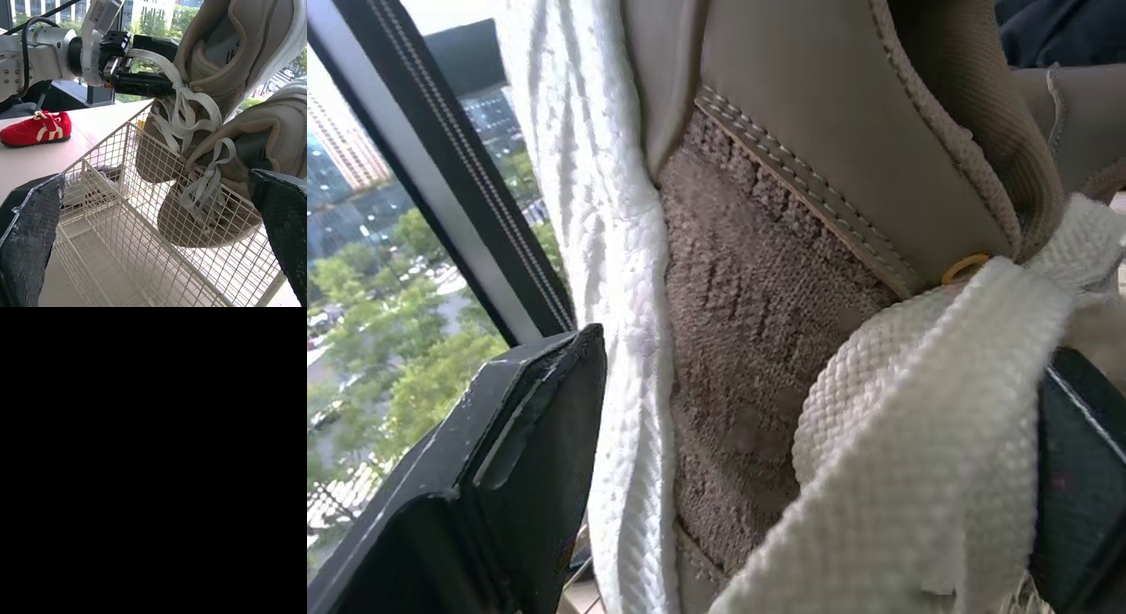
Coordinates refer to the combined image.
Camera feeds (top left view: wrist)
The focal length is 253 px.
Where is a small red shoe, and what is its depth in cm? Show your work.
Position in the image: (36, 125)
Edges: (33, 116), (37, 144)
Size in the image = sqrt((37 - 33)**2 + (144 - 116)**2) = 28 px
Actual size ~ 6.6 cm
Depth = focal length * actual size / size in the image = 253 * 6.6 / 28 = 59.6 cm
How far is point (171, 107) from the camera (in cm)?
27.9
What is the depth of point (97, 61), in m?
0.286
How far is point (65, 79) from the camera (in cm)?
31.7
